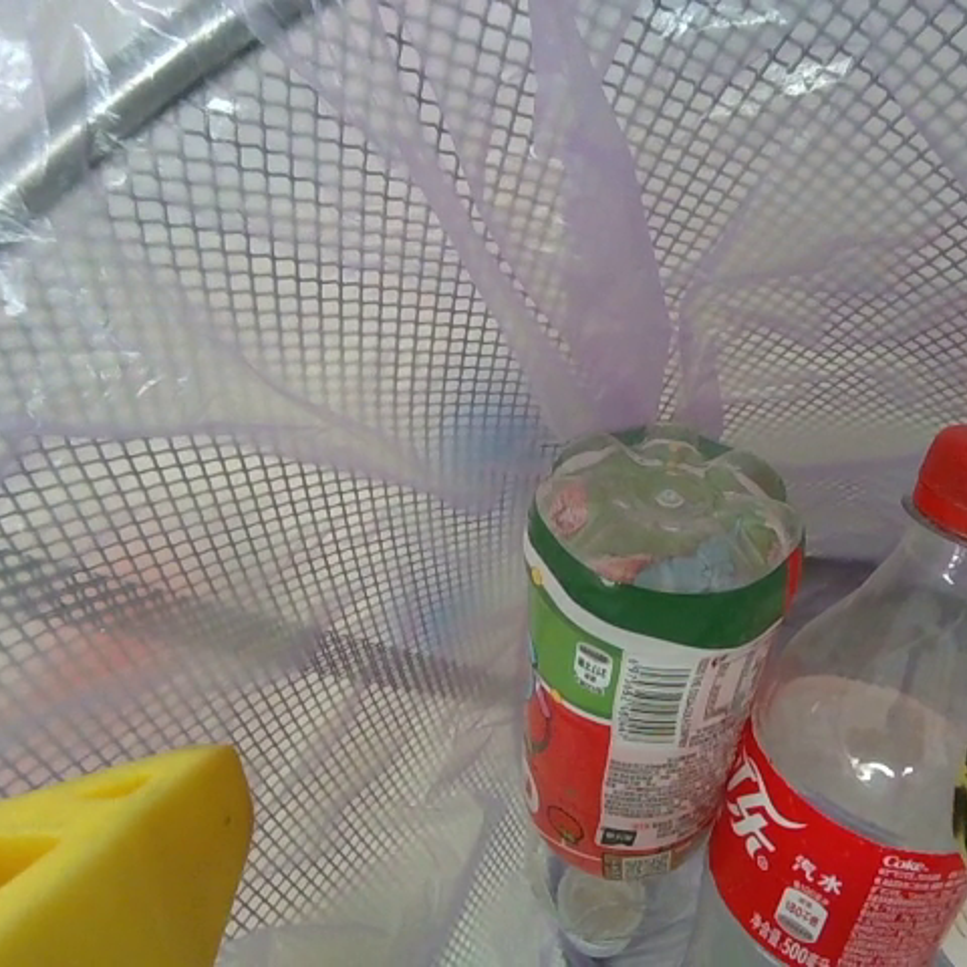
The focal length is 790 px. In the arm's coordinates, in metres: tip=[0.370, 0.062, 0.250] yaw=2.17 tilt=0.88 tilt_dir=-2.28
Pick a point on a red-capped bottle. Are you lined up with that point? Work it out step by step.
Red-capped bottle: pixel (835, 867)
Spot straight below the gripper: (738, 792)
Error right in the image ≈ 0.021 m
Error up in the image ≈ -0.015 m
Image right, in the arm's axes = (cos(yaw), sin(yaw)) = (cos(2.17), sin(2.17)) = (-0.564, 0.826)
Image up, in the arm's axes = (-sin(yaw), cos(yaw)) = (-0.826, -0.564)
Move = error right × image right + error up × image up = 0.021 × (-0.564, 0.826) + (-0.015) × (-0.826, -0.564) = (0.001, 0.026) m
Target = tip + move = (0.370, 0.062) + (0.001, 0.026) = (0.371, 0.088) m
Length of the move = √(0.001² + 0.026²) = 0.026 m
Lined up (within 0.02 m)? 0.026 ≥ 0.02, so no
